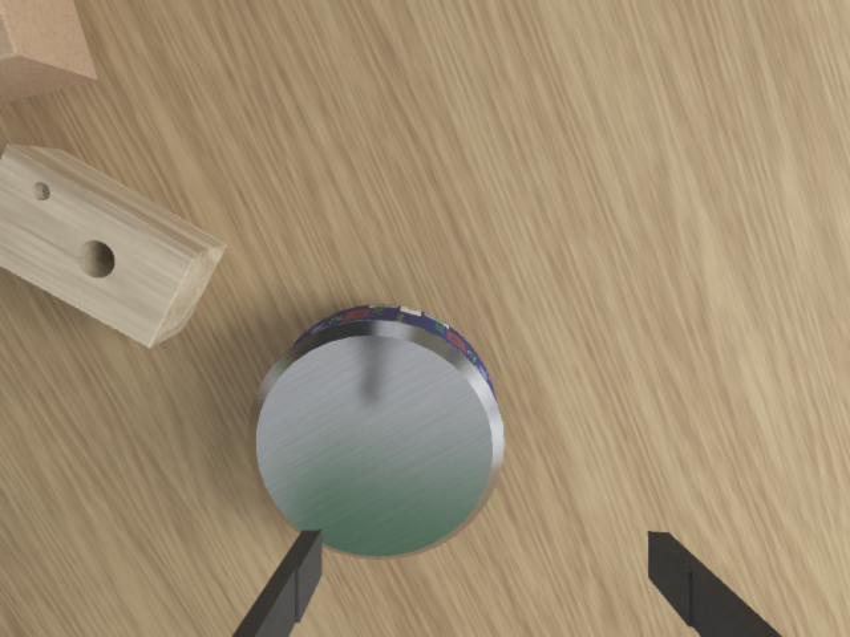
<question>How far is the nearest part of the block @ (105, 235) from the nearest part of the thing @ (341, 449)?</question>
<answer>1.5 inches</answer>
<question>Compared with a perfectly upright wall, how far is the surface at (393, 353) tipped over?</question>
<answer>90 degrees</answer>
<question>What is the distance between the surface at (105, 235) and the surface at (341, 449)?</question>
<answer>4.0 inches</answer>
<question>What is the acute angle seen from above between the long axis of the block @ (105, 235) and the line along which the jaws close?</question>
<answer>31 degrees</answer>
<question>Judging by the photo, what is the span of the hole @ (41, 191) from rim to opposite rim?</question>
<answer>0.2 inches</answer>
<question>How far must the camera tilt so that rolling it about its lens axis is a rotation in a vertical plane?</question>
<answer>78 degrees</answer>
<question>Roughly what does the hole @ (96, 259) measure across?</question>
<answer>0.5 inches</answer>
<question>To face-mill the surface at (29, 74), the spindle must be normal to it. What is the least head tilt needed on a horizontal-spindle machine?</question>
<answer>0 degrees</answer>
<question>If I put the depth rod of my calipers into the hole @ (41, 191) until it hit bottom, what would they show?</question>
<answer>0.2 inches</answer>
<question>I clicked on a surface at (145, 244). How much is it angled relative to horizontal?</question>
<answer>0 degrees</answer>
